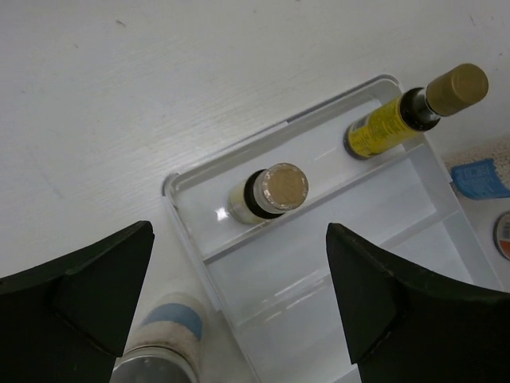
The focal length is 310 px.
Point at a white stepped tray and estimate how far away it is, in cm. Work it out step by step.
Pixel: (264, 273)
Endpoints: (213, 302), (450, 188)
Apparent size = sqrt((450 - 213)^2 + (302 - 188)^2) = 263 px
Real size ≈ 27.2 cm
Distance = focal length * real size / apparent size = 310 * 27.2 / 263 = 32.1 cm
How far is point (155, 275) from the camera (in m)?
0.32
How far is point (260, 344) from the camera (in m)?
0.32
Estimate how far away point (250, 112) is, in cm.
34.8
